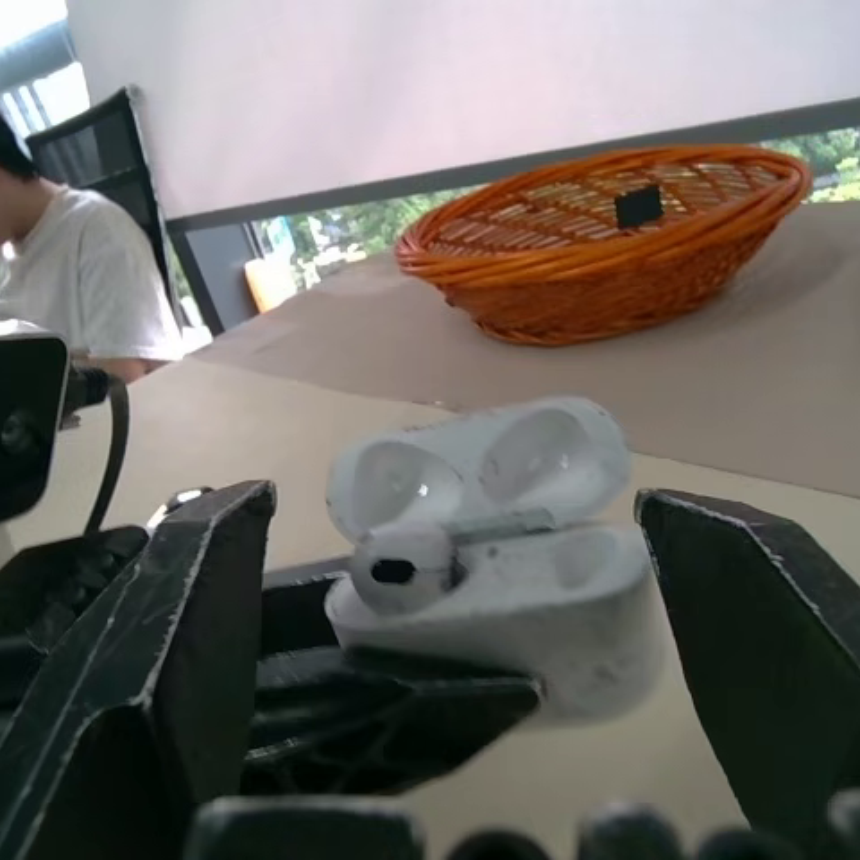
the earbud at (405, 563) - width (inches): 0.7
